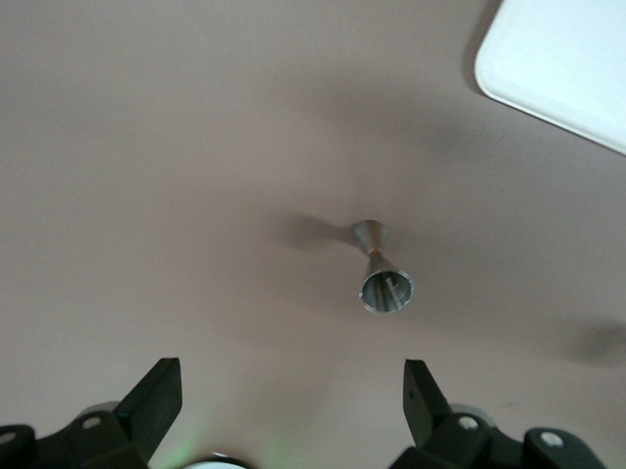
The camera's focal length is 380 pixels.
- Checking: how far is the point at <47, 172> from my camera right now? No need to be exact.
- I'd say 40 cm.
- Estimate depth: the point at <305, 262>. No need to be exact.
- Maybe 46 cm.
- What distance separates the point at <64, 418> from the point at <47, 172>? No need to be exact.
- Somewhere around 39 cm.
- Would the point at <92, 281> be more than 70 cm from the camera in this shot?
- Nope.
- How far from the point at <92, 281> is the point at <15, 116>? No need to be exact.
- It's about 20 cm.
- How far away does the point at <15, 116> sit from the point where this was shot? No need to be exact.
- Looks like 37 cm.
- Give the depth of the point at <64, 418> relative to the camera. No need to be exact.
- Around 56 cm.
